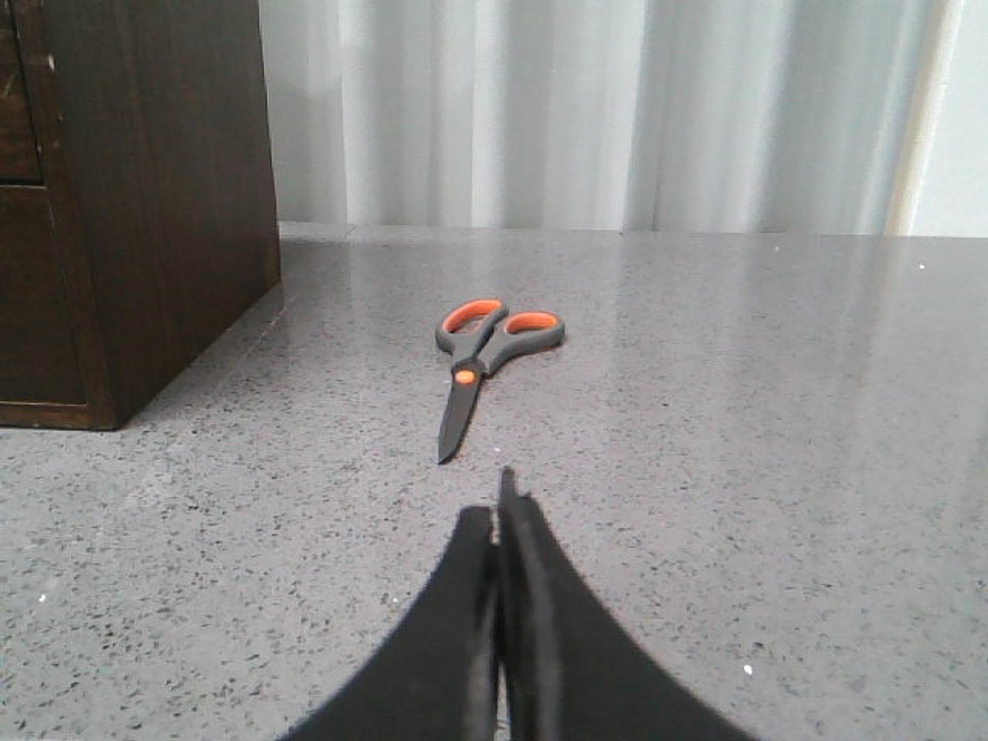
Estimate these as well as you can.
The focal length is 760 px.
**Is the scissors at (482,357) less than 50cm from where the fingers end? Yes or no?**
Yes.

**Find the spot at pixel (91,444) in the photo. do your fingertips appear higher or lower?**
Lower.

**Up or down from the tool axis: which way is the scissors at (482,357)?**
Down.

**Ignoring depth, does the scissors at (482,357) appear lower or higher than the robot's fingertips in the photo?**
Higher.

